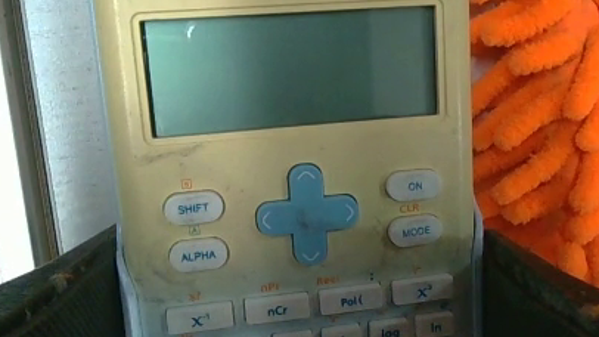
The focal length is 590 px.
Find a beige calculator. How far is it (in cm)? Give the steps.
Pixel: (285, 73)
Endpoints: (120, 231), (474, 219)
Apparent size = sqrt((474 - 120)^2 + (231 - 219)^2) = 354 px
Physical size ≈ 6.9 cm
Distance = focal length * physical size / apparent size = 590 * 6.9 / 354 = 11.5 cm
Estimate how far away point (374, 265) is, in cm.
11.5
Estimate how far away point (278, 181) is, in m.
0.110
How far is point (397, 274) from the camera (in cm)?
11.6
